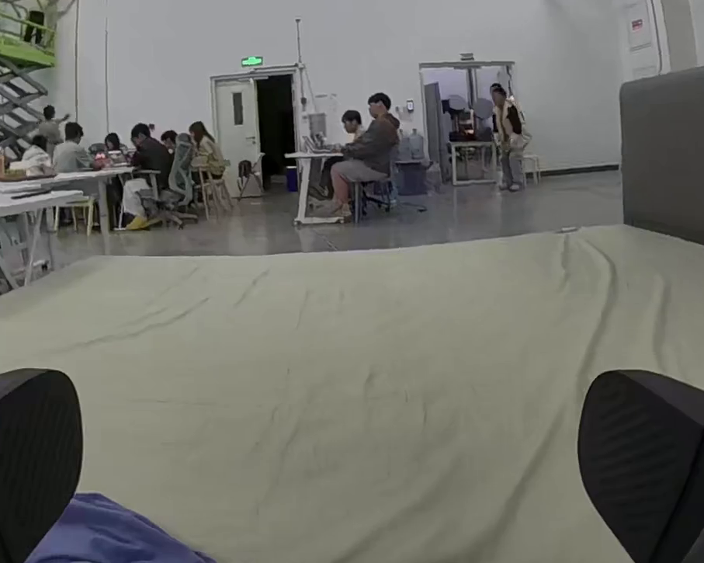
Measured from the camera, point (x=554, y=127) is 687.7 centimeters away.
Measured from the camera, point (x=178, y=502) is 42.0 centimeters away.
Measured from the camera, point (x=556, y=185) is 620.6 centimeters away.
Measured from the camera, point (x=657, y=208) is 120.8 centimeters away.
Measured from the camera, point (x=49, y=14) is 551.3 centimeters away.
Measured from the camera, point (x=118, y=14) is 578.7 centimeters away.
